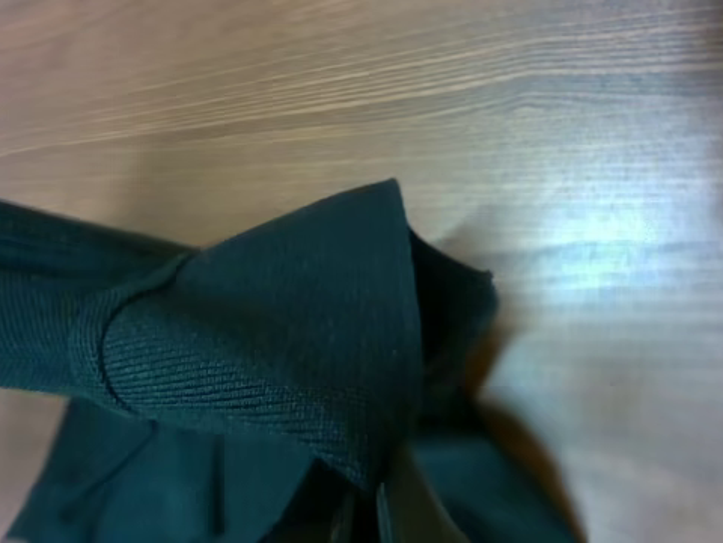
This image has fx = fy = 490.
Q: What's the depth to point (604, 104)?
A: 280 millimetres
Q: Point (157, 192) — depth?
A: 422 millimetres
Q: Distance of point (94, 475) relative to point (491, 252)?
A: 367 millimetres
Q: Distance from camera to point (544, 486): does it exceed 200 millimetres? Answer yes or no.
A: yes
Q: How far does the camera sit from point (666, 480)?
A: 252 millimetres
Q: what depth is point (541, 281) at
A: 286 millimetres
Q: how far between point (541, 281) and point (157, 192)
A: 321 millimetres
